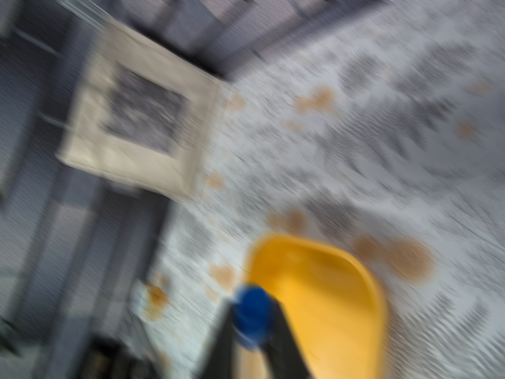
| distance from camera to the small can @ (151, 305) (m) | 0.489 |
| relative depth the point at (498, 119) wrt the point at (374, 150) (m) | -0.073 |
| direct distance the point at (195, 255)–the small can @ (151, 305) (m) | 0.147 |
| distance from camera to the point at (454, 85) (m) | 0.230 |
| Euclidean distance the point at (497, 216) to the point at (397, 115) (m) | 0.136 |
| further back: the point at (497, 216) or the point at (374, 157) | point at (374, 157) |
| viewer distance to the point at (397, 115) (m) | 0.263 |
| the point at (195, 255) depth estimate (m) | 0.497 |
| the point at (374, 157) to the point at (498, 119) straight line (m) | 0.104 |
